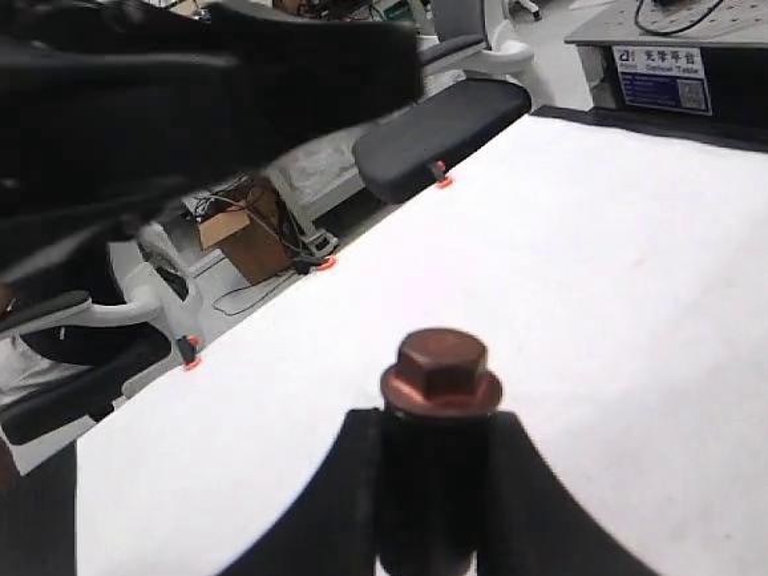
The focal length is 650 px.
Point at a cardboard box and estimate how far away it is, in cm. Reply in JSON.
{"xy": [245, 236], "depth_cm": 236.5}
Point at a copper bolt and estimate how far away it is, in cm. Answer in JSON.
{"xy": [440, 378], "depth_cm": 10.3}
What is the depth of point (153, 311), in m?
1.481
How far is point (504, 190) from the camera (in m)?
0.653
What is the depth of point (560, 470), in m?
0.365
